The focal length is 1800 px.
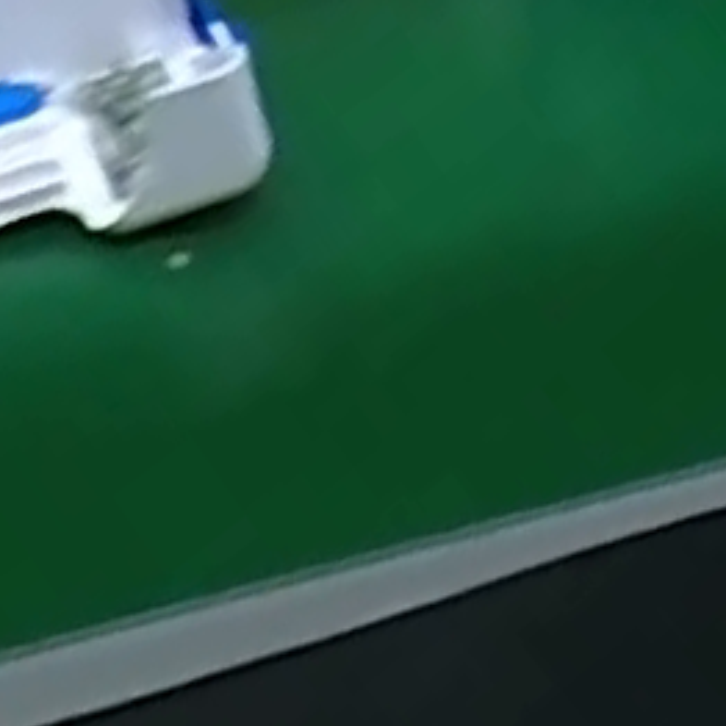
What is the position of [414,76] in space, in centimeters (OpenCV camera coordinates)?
(3.2, -18.1, 112.8)

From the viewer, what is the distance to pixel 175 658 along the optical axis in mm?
421

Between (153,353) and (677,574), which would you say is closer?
(153,353)

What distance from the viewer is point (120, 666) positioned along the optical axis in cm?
41.5

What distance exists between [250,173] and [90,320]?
0.068m

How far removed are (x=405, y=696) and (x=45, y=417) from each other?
0.554 feet

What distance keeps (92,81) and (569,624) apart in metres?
0.252

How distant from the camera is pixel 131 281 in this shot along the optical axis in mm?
560

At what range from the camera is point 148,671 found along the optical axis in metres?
0.417

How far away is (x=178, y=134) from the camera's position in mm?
540

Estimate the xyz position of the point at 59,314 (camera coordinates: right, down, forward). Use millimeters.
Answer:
(-92, -15, 560)

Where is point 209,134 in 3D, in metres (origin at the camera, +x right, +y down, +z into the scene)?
(-0.046, -0.068, 0.539)

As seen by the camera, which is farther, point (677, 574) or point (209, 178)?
point (677, 574)

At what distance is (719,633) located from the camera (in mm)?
638

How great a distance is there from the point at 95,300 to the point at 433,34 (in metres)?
0.596

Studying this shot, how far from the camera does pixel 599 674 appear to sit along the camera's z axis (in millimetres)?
648

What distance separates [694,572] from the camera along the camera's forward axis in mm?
636

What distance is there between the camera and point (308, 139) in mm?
1147

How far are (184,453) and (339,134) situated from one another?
0.590 meters

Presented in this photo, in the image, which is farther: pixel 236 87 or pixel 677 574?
pixel 677 574

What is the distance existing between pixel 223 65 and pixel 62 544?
0.533 ft
